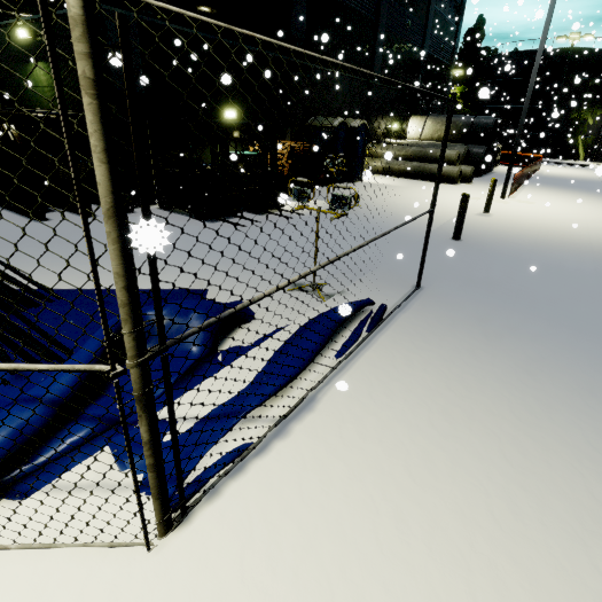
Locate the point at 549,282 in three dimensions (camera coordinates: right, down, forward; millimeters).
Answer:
(4811, -368, 6897)

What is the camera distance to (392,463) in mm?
3108

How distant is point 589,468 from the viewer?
3127 mm

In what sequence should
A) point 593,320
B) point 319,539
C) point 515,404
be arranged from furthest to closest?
point 593,320
point 515,404
point 319,539

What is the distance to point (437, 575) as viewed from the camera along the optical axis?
2386 millimetres

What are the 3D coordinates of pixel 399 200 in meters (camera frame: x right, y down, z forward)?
(4.08, -4.18, 14.74)

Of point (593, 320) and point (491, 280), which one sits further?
point (491, 280)

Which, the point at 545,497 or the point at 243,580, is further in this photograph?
the point at 545,497

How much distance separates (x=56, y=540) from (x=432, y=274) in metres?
6.44

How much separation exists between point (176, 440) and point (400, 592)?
1638 millimetres

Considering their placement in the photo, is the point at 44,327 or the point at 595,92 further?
the point at 595,92

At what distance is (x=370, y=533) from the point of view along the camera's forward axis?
260 cm

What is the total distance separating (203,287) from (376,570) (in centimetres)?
496

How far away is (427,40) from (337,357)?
30085 millimetres

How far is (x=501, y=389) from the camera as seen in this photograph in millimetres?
4009

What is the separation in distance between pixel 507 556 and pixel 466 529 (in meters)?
0.27

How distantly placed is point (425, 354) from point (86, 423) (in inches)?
144

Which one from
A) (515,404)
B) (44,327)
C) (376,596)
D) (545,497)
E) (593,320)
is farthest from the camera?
(593,320)

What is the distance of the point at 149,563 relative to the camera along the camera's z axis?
241cm

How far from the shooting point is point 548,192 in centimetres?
1797

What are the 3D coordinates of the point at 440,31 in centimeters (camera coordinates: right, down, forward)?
(1113, -2143, 2756)

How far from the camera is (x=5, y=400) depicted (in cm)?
370

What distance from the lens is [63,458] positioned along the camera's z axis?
10.6ft
